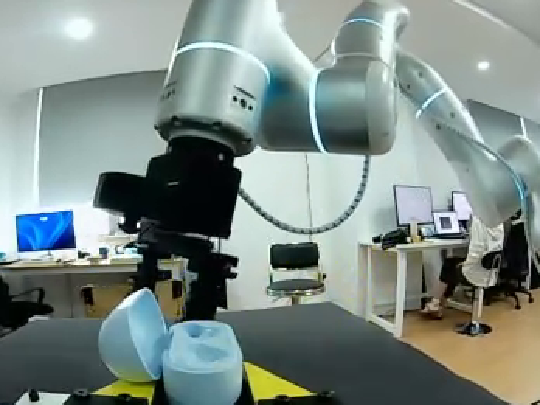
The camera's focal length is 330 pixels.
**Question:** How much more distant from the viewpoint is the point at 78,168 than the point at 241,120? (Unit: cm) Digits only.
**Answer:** 239

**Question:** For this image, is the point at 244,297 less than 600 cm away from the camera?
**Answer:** Yes

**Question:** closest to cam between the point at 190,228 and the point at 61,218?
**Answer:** point at 190,228

